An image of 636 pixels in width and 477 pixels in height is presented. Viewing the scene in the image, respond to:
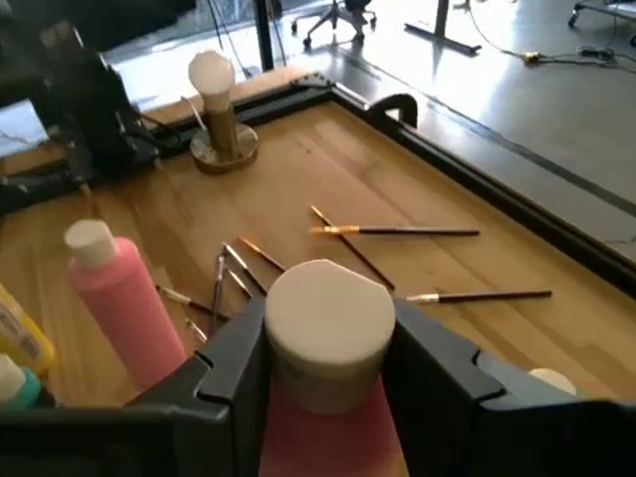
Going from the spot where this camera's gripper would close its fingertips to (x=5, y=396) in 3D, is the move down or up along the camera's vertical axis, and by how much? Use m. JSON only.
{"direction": "down", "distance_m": 0.088}

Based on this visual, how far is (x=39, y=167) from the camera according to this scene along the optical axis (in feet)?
1.963

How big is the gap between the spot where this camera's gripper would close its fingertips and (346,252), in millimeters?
361

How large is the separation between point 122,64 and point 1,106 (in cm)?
275.5

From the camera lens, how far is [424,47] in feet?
9.989

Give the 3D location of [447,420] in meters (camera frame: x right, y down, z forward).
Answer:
(0.020, 0.028, 0.068)

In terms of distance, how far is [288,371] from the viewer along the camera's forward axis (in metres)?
0.086

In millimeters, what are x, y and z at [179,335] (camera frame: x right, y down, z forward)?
(-132, 92, 399)

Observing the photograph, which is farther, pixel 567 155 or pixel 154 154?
pixel 567 155

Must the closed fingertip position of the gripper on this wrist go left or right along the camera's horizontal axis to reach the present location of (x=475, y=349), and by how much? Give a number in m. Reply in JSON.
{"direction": "right", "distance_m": 0.025}

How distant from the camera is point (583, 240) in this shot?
44.3 centimetres

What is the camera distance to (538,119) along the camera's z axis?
7.432 ft

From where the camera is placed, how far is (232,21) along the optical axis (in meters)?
3.260

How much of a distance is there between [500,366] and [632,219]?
2.001 meters

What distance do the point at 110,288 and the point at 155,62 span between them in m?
3.301

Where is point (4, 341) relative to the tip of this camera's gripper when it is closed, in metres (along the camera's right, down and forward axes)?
(-0.259, 0.066, 0.222)

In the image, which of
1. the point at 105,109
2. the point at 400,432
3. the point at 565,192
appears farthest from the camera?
the point at 565,192

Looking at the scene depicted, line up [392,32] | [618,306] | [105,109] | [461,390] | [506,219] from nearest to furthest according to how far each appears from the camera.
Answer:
1. [461,390]
2. [618,306]
3. [506,219]
4. [105,109]
5. [392,32]

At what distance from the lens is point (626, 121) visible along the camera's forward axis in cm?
220.1

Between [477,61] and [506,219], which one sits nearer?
[506,219]

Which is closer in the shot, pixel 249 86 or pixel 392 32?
pixel 249 86

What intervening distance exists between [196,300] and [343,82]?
2538mm

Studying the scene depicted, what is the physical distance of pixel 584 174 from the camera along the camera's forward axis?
191.7 centimetres

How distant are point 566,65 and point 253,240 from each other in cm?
290.2

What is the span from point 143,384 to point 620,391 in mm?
383

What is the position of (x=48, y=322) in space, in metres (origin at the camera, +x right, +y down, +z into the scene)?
(-0.275, 0.086, 0.418)

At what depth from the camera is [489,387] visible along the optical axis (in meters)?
0.064
